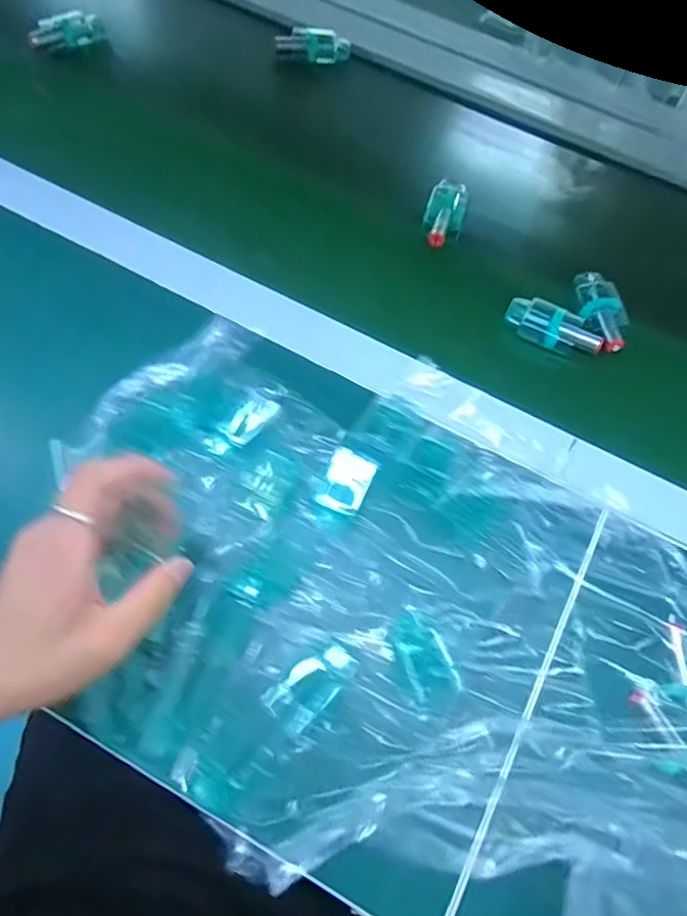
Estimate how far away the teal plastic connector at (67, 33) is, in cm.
57.9
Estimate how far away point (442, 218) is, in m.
0.499
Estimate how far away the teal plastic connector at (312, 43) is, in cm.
58.1
